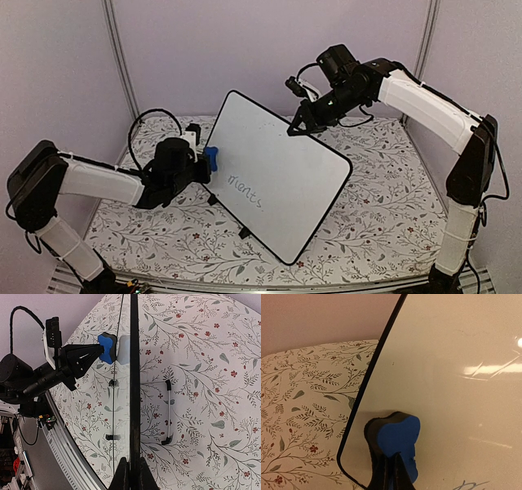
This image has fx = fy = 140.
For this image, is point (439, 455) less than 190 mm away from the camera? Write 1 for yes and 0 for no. 1
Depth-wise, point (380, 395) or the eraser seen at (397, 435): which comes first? the eraser seen at (397, 435)
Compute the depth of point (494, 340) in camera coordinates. 89 mm
